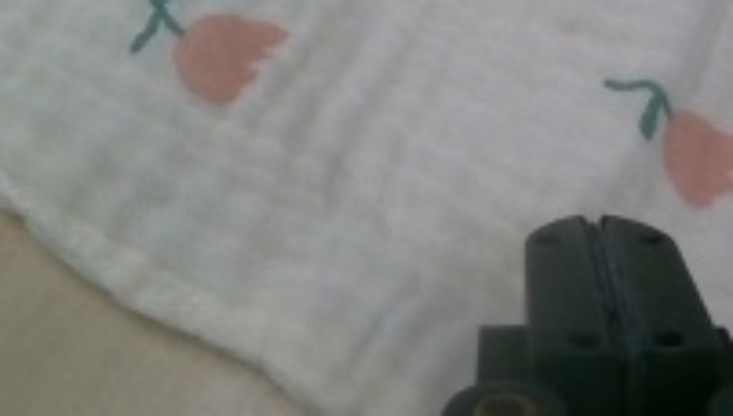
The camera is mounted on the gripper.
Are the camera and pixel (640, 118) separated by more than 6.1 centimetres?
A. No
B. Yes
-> B. Yes
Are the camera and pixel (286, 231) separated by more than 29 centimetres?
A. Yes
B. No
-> B. No
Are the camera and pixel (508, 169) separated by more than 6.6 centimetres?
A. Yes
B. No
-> A. Yes
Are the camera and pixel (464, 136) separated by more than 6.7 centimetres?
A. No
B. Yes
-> B. Yes
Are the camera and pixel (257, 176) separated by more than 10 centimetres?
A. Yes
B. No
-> A. Yes
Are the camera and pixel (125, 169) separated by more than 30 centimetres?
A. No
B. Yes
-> A. No
